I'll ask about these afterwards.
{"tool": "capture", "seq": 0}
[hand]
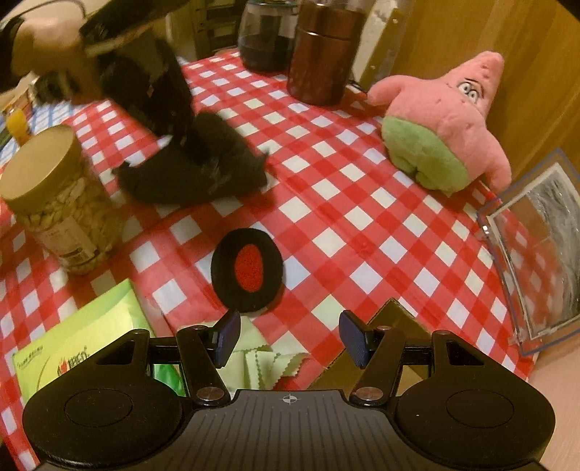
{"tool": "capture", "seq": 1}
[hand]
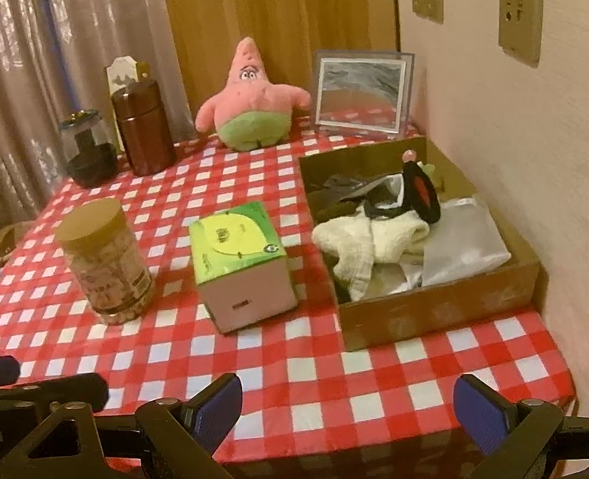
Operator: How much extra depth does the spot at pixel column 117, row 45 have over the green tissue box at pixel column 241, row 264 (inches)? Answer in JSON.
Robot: {"value_in": 45.8}
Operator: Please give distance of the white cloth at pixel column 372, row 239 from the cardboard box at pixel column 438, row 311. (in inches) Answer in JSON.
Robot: {"value_in": 4.1}
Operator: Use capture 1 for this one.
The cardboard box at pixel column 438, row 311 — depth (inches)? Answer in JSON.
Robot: {"value_in": 15.2}
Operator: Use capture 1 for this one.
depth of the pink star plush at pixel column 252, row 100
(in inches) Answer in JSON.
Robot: {"value_in": 31.6}
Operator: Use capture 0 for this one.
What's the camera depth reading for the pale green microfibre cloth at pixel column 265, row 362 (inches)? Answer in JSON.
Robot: {"value_in": 7.9}
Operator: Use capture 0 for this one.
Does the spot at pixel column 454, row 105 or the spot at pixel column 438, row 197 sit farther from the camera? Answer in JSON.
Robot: {"value": "spot at pixel column 438, row 197"}
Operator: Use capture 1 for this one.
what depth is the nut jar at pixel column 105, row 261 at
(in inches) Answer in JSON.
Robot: {"value_in": 18.3}
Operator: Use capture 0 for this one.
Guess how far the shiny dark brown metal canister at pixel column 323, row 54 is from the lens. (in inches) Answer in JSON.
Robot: {"value_in": 14.0}
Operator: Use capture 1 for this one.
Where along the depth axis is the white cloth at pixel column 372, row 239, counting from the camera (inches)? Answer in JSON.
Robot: {"value_in": 17.2}
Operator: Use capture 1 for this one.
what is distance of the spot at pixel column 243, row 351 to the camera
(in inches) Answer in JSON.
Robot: {"value_in": 17.0}
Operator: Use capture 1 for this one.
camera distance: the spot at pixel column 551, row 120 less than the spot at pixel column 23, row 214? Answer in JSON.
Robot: {"value": true}
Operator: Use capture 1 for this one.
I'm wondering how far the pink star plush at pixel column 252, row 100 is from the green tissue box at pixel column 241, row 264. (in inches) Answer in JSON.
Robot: {"value_in": 19.4}
